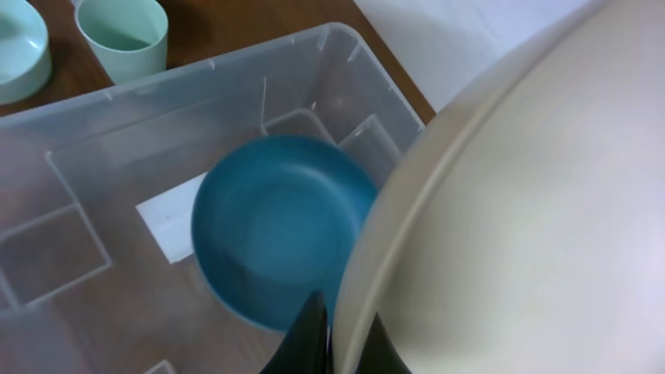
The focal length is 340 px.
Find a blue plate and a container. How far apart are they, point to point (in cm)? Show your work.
Blue plate: pixel (285, 197), depth: about 38.0 cm
Container: pixel (109, 311), depth: about 30.6 cm
Difference across the image: about 18.3 cm
Depth difference = 38.0 - 30.6 = 7.4 cm
Straight-line distance = sqrt(difference across the image^2 + depth difference^2) = sqrt(18.3^2 + 7.4^2) = 19.7 cm
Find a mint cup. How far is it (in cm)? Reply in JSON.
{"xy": [123, 25], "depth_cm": 35.8}
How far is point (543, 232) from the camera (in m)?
0.123
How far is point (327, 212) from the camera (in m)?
0.392
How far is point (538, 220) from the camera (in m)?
0.121
